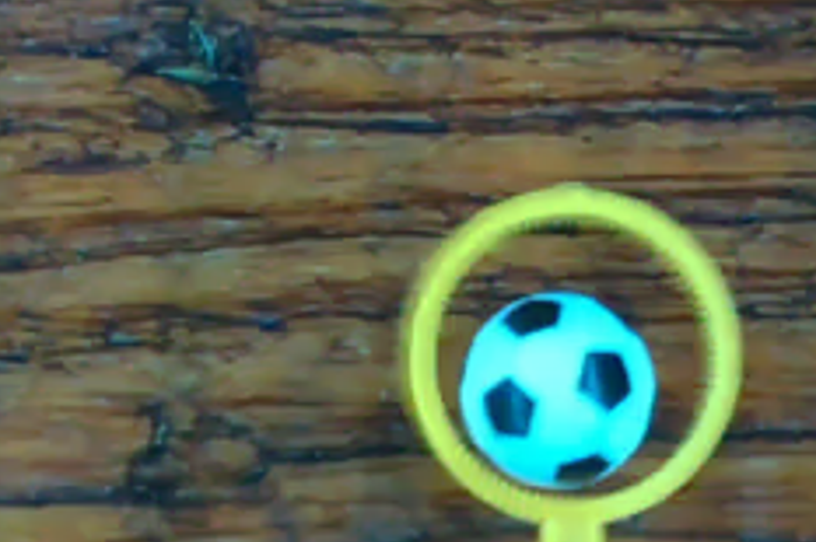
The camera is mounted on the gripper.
width of the ball at (558, 389): 35 millimeters
distance from camera to the ball at (558, 389): 273 millimeters
